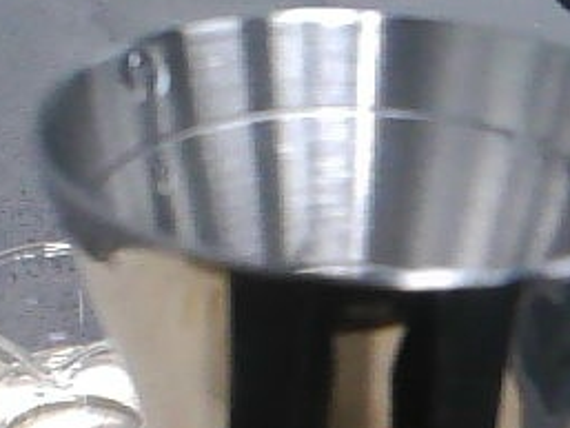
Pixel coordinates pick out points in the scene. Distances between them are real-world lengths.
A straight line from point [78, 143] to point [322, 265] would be 2.7 cm long.
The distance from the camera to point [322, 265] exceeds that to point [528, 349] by 3.9 cm.
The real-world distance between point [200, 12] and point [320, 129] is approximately 69.4 cm.
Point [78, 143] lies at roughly 8.7 cm from the camera.
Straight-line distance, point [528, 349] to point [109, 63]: 4.5 cm.
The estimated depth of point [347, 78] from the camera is 10.0 cm.
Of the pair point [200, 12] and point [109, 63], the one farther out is point [200, 12].
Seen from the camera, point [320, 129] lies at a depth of 10.1 cm.
